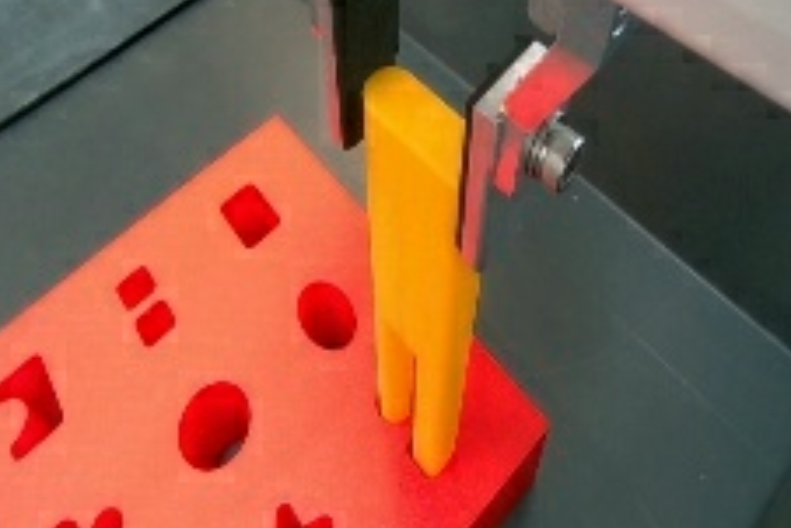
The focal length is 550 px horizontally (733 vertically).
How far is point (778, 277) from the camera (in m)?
0.303
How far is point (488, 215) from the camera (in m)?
0.126
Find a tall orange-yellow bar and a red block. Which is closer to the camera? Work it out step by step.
Tall orange-yellow bar: pixel (425, 298), depth ≈ 17.3 cm
Red block: pixel (138, 522), depth ≈ 24.9 cm
Compare the depths: 17.3 < 24.9
Closer: tall orange-yellow bar
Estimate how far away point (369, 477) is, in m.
0.251
